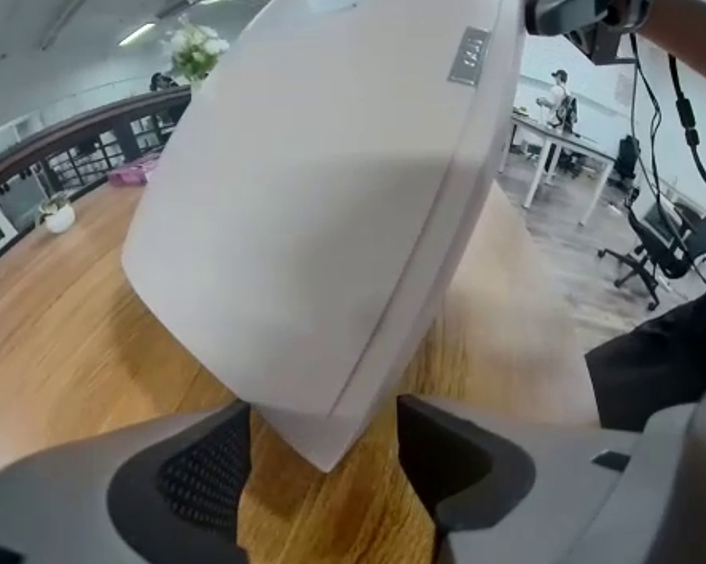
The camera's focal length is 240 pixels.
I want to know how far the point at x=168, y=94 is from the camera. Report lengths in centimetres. It's 64 centimetres away.
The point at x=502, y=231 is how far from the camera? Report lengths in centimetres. I'd estimate 29 centimetres.
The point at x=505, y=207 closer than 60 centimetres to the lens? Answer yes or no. Yes.
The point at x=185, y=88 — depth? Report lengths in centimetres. It's 72 centimetres away.
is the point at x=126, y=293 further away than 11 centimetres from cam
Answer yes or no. Yes.
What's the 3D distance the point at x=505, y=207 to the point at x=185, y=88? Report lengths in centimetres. Around 125 centimetres, point to point.
